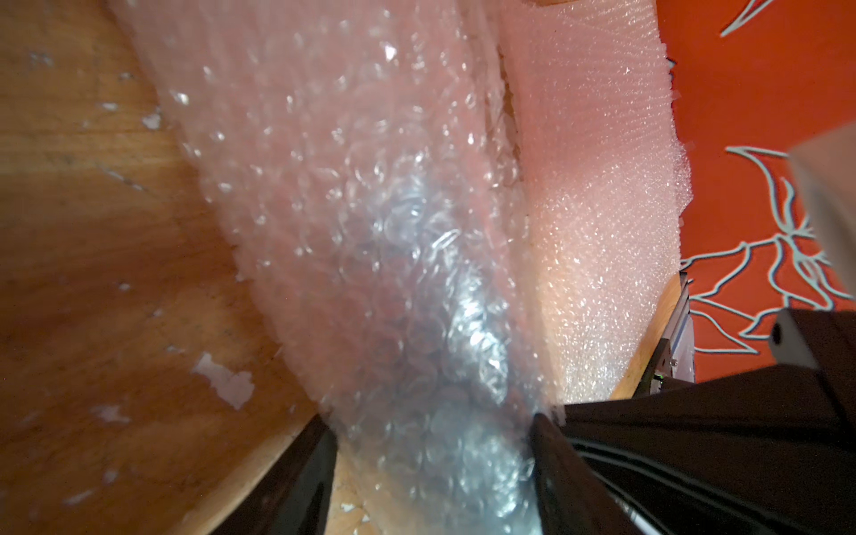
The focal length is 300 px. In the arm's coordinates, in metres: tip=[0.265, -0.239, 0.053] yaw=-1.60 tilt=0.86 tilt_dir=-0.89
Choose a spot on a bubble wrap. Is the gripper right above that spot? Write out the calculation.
Bubble wrap: pixel (602, 151)
Going straight down, the gripper lands at: (376, 396)
Error right in the image ≈ 0.210 m
Error up in the image ≈ 0.143 m
Image right, in the arm's axes = (cos(yaw), sin(yaw)) = (cos(-1.60), sin(-1.60)) = (-0.029, -1.000)
Image up, in the arm's axes = (-sin(yaw), cos(yaw)) = (1.000, -0.029)
Move = error right * image right + error up * image up = 0.210 * (-0.029, -1.000) + 0.143 * (1.000, -0.029) = (0.137, -0.214) m
Target = tip + move = (0.265, -0.239) + (0.137, -0.214) = (0.402, -0.453) m
Distance to move = sqrt(0.137^2 + (-0.214)^2) = 0.254 m
Lined up (within 0.02 m)? 0.254 >= 0.02, so no
